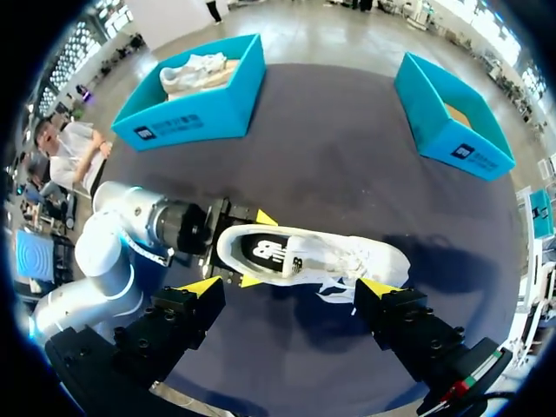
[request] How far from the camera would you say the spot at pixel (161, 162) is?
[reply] Around 37 cm.
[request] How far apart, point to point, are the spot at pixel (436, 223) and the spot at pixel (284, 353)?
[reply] Around 40 cm.
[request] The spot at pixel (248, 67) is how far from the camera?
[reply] Around 29 cm.
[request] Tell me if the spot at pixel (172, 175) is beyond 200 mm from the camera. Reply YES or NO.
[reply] YES.
